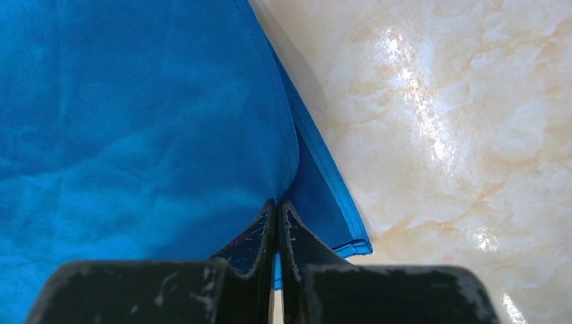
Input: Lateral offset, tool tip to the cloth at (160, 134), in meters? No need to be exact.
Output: left by 0.07m
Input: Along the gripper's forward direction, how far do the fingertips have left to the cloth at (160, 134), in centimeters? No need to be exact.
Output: 4cm
